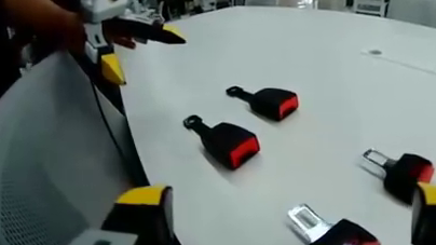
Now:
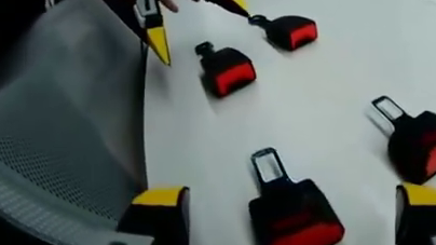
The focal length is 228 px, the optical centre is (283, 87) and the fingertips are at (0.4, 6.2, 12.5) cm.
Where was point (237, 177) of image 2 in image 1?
[280, 234]
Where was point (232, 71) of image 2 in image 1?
[241, 146]
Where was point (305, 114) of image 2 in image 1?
[313, 174]
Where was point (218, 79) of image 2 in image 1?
[231, 154]
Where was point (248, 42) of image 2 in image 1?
[235, 115]
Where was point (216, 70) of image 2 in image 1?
[226, 147]
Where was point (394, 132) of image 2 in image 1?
[386, 174]
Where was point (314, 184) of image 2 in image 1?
[349, 221]
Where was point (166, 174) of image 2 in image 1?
out of view
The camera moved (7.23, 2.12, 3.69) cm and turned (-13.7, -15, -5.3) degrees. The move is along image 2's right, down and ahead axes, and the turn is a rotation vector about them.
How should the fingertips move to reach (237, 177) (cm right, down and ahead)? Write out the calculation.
Match in image 1: (280, 234)
Lens distortion: noticeable, but triangulation still works here
Without the rotation = (280, 234) rotated by (13.7, 15, 5.3) degrees = (328, 170)
Shift in x = 328 - 237 = 91 px
Pixels from centre = 328 - 283 = 45 px
Depth = (focal length * move right - pixels from centre * move ahead) / shift = (228 * 7.23 - 45 * 3.69) / 91 = (1648.44 - 166.05) / 91 = 1482.39 / 91 = 16.3 cm
Right of the camera ≈ -3.5 cm
Down from the camera ≈ 6.9 cm
Offset = (right, down, depth) - fingertips = (-3.5, 6.9, 16.3) - (0.4, 6.2, 12.5) = (-3.9, 0.7, 3.8) cm
Between the fingers? no
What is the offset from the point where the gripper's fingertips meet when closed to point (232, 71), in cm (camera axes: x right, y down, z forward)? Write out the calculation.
Match in image 1: (241, 146)
Lens distortion: small
Without the rotation = (241, 146) rotated by (13.7, 15, 5.3) degrees = (299, 88)
Shift in x = 299 - 232 = 67 px
Pixels from centre = 299 - 283 = 16 px
Depth = (focal length * move right - pixels from centre * move ahead) / shift = (228 * 7.23 - 16 * 3.69) / 67 = (1648.44 - 59.04) / 67 = 1589.4 / 67 = 23.7 cm
Right of the camera = (x - centre x) * depth / focal length = (232 - 283) * 23.7 / 228 = -5.3 cm
Down from the camera = (y - centre y) * depth / focal length = (71 - 87) * 23.7 / 228 = -1.7 cm
Offset = (right, down, depth) - fingertips = (-5.3, -1.7, 23.7) - (0.4, 6.2, 12.5) = (-5.7, -7.9, 11.2) cm
Between the fingers? no
